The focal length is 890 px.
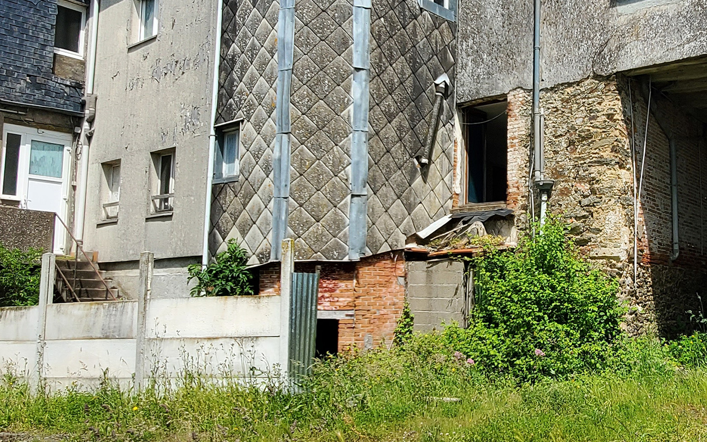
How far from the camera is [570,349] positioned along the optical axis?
1096cm

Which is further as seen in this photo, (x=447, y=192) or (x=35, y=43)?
(x=35, y=43)

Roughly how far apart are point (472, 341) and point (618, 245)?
2525 millimetres

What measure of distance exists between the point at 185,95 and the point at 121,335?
17.9ft

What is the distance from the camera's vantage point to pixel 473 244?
41.7 ft

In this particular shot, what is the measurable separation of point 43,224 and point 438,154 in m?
7.33

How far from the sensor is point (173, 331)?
1066 centimetres

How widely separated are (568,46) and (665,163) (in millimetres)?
2455

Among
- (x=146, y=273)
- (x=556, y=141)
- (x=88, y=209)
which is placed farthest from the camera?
(x=88, y=209)

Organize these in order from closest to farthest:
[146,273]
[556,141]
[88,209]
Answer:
[146,273]
[556,141]
[88,209]

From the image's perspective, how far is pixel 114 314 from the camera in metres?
11.4

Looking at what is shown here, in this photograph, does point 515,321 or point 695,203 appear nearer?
point 515,321

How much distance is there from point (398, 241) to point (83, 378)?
4.78 metres

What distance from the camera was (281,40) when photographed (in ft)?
44.3

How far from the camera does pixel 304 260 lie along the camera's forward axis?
1293 cm

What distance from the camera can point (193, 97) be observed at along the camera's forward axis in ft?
49.8

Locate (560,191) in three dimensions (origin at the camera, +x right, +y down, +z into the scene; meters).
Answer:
(3.00, -0.42, 12.65)

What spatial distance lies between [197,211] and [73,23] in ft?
20.2

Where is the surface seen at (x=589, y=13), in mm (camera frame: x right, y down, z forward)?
(3391, -2986, 12506)

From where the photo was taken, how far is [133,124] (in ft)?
54.3

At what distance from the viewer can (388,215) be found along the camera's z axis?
1324cm

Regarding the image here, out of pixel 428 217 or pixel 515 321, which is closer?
pixel 515 321

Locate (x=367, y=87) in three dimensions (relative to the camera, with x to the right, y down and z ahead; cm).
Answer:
(22, -198, 1315)
